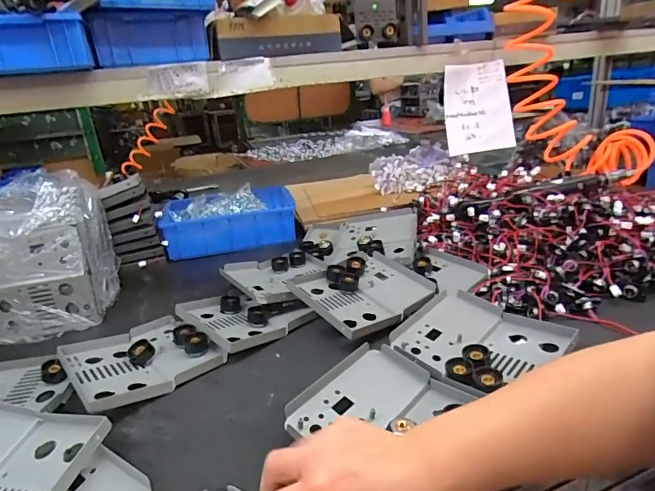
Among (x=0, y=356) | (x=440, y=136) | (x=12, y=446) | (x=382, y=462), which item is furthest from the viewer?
(x=440, y=136)

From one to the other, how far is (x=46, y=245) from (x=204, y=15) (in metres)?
0.484

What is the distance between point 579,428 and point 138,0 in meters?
0.860

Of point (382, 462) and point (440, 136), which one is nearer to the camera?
point (382, 462)

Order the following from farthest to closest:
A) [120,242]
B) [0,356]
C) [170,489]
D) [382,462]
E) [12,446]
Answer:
1. [120,242]
2. [0,356]
3. [12,446]
4. [170,489]
5. [382,462]

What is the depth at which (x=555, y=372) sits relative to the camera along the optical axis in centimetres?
30.5

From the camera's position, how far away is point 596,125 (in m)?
1.313

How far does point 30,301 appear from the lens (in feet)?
2.180

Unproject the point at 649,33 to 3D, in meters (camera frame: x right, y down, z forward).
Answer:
(1.041, -0.686, 1.378)

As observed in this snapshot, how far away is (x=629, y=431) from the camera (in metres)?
0.274

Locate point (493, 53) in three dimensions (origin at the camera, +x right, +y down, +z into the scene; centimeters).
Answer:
(41.0, -47.4, 104.8)

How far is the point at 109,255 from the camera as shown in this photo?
79.4 centimetres

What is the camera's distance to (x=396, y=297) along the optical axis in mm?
636

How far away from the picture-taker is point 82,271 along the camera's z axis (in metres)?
0.669

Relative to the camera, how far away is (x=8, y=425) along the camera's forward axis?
1.449ft

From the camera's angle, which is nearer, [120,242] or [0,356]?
[0,356]

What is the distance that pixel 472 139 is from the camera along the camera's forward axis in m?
1.004

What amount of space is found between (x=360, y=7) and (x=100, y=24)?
0.536 meters

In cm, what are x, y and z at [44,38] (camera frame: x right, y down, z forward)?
(-44.7, -32.7, 65.9)

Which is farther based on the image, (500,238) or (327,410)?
(500,238)

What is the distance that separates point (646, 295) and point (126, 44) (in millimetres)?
946

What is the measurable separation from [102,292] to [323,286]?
390mm

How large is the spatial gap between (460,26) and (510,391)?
98.8cm
